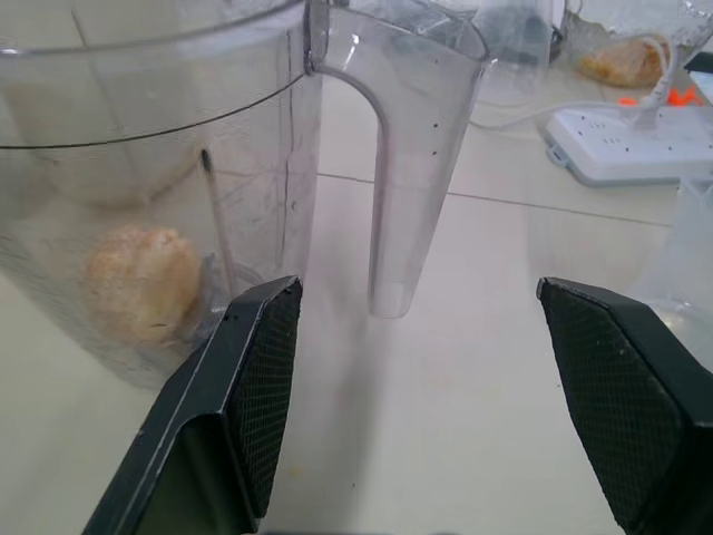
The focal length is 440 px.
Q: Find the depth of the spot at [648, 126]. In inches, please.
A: approx. 16.3 in
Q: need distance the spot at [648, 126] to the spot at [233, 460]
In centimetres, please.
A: approx. 48.8 cm
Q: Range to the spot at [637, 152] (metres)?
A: approx. 0.382 m
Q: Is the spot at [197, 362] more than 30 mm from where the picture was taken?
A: yes
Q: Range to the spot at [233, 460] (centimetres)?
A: approx. 6.0 cm
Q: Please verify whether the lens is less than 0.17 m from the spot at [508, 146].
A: no
